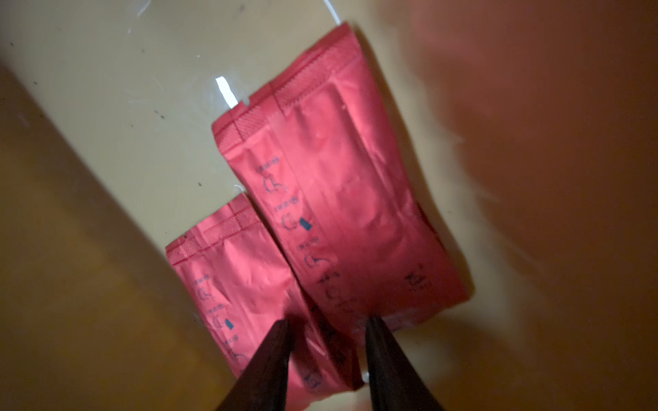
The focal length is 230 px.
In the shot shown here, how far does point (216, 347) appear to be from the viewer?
0.127m

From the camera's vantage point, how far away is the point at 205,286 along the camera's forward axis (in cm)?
10.4

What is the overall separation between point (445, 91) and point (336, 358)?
0.341 ft

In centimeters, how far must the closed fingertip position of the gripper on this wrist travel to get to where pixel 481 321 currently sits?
6.6

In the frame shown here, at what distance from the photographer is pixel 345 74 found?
0.071 m

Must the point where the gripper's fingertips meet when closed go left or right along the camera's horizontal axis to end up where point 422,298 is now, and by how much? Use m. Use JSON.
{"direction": "right", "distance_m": 0.037}

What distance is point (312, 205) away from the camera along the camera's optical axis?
8.2 cm

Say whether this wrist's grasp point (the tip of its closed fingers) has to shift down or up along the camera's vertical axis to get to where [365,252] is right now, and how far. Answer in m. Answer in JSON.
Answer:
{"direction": "up", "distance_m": 0.034}

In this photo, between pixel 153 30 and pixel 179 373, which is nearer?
pixel 153 30

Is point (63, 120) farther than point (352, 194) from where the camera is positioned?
Yes

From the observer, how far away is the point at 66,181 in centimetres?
10.2

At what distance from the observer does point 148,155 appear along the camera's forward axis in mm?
99

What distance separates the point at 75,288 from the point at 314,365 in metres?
0.103

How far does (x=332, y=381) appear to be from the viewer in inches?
3.85

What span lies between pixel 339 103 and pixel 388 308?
0.074 meters

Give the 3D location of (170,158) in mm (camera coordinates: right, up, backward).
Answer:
(-66, 18, -98)

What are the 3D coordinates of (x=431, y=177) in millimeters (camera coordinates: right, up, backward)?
(40, 9, -86)

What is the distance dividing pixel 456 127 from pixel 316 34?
56mm

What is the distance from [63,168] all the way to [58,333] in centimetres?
6.4

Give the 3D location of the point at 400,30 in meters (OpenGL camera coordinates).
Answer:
(0.024, 0.052, -0.074)

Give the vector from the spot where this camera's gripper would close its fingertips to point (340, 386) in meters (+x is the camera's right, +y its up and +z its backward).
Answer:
(0.006, -0.023, -0.003)

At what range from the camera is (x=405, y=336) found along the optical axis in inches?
4.15

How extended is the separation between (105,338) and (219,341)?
45 millimetres

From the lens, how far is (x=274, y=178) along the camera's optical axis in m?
0.082

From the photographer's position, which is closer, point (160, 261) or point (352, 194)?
point (352, 194)
